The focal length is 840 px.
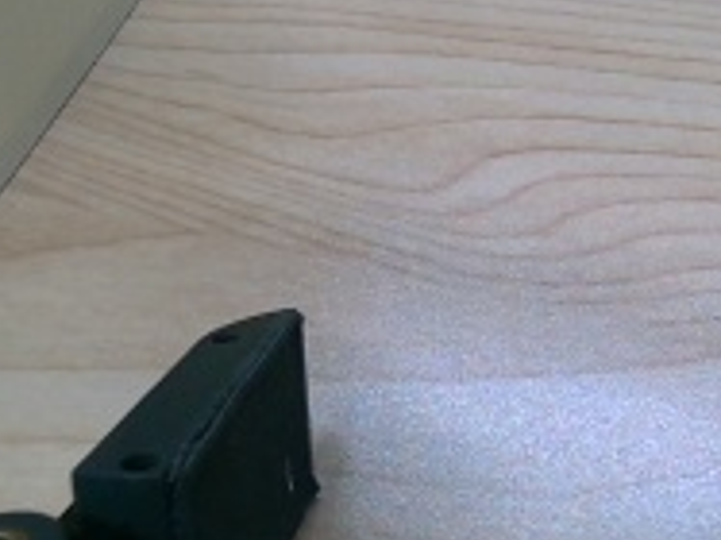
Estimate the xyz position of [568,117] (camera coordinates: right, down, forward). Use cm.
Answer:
(3.4, -2.5, 13.3)

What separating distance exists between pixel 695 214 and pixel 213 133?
77mm

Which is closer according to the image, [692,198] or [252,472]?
[252,472]

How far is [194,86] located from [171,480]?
9.6 cm

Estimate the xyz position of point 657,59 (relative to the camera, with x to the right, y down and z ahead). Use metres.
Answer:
(0.050, -0.036, 0.137)

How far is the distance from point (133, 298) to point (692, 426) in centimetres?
7.9

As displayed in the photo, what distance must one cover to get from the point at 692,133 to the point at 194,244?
0.078m

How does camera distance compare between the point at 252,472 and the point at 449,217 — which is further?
the point at 449,217

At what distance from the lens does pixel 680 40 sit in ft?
0.456

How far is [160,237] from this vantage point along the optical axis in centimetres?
13.1

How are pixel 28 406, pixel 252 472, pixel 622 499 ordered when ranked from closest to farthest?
1. pixel 252 472
2. pixel 622 499
3. pixel 28 406

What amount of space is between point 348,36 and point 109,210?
5.0cm

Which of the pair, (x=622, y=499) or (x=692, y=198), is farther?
(x=692, y=198)

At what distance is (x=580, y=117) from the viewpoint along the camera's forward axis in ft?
0.435

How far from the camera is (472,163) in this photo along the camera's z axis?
13.0cm

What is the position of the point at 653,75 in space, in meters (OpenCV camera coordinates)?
(0.049, -0.033, 0.135)

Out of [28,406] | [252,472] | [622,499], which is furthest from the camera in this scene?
[28,406]

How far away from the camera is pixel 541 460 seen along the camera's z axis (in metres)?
0.103

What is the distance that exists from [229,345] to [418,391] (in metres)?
0.034

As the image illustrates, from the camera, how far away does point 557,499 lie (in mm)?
100

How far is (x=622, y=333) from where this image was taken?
4.35 inches

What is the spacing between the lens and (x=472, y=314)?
116mm

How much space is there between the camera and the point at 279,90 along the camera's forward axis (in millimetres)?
144
